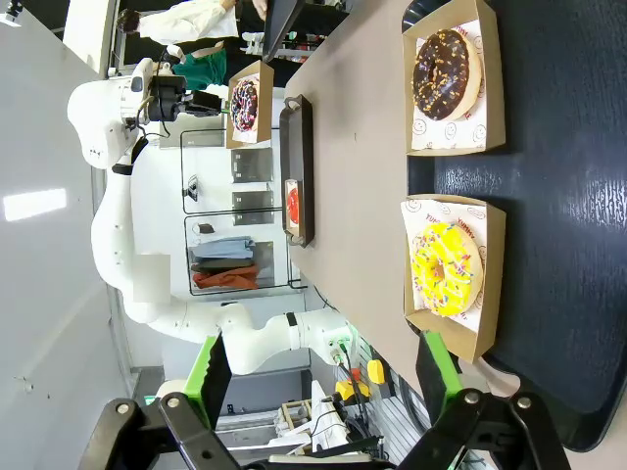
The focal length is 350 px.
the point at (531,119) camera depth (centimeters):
23.4
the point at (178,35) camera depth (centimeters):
186.9
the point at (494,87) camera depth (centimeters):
25.0
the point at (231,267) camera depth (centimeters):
439.1
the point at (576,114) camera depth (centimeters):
19.1
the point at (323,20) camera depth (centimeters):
206.5
